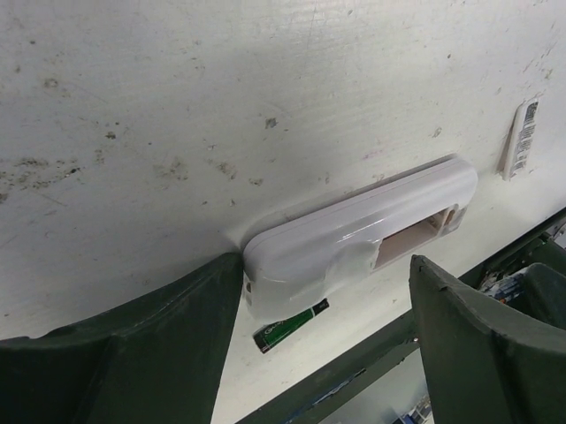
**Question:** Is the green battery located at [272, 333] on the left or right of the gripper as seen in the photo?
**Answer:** For alignment with the green battery located at [272, 333], the direction of travel is left.

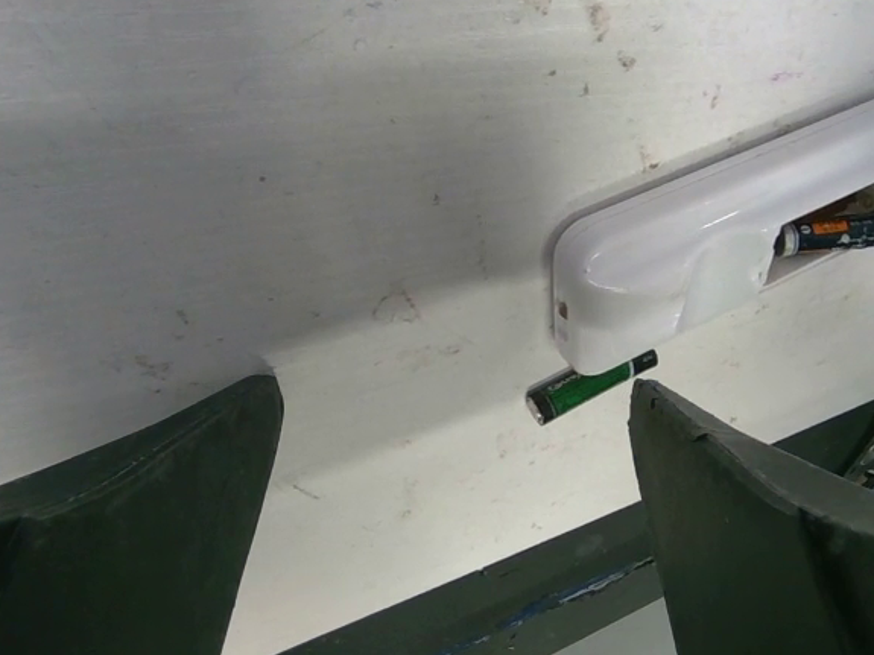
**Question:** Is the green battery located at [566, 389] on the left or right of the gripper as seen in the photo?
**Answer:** For alignment with the green battery located at [566, 389], the direction of travel is right.

